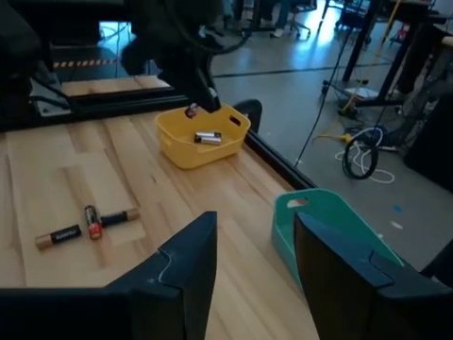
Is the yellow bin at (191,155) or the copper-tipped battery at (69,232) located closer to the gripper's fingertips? the copper-tipped battery
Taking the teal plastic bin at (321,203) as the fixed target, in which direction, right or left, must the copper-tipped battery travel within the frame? right
